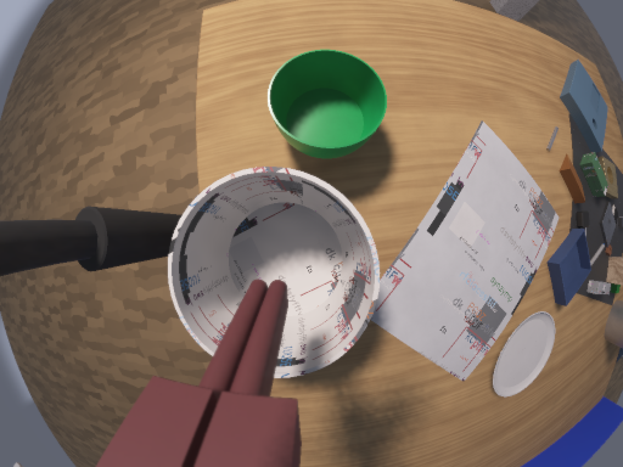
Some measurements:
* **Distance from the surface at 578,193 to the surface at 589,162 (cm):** 8.1
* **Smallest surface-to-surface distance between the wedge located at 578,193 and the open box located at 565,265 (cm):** 4.5
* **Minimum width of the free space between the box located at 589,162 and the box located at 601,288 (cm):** 16.0
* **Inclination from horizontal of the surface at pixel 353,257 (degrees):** 83
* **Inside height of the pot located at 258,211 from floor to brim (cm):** 10.0
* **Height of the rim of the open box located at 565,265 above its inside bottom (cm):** 2.4
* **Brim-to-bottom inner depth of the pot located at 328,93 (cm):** 6.0
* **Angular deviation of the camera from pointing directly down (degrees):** 1
